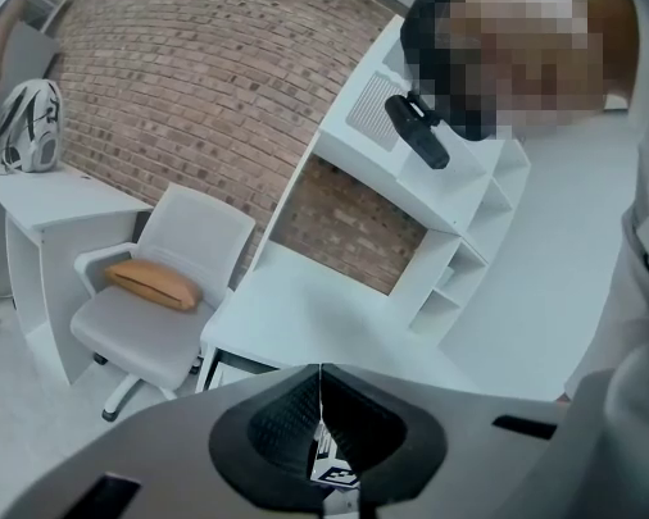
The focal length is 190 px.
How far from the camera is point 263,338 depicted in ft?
1.15

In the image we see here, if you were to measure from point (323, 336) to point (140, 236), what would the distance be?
84.2 cm

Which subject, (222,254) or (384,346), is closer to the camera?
(384,346)

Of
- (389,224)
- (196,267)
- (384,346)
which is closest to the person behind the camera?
(384,346)

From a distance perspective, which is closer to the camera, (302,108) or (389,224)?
(302,108)

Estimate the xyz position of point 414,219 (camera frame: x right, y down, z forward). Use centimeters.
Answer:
(48.3, -21.6, 98.2)

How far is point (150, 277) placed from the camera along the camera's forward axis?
22.24 inches

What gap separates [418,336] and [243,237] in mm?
913

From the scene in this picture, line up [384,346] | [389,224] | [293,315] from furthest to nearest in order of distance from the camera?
[389,224], [384,346], [293,315]

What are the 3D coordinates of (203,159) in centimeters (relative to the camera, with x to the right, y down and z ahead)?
(-52.7, -44.9, 72.3)

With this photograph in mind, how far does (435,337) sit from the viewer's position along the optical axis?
34.34 inches

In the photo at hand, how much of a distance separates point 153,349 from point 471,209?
1.28m

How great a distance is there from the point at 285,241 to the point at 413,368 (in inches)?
28.59

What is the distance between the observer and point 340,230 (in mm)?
926

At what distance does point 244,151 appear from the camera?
752 millimetres

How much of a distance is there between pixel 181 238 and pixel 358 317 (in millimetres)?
786

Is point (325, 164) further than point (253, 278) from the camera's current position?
Yes

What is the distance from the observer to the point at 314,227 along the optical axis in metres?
0.90

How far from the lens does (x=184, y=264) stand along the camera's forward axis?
705mm

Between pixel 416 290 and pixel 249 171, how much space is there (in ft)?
2.98

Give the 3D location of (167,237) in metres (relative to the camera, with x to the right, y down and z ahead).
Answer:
(-0.658, -0.101, 0.680)

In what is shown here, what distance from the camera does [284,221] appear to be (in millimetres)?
865

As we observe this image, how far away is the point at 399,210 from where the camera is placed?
3.133ft
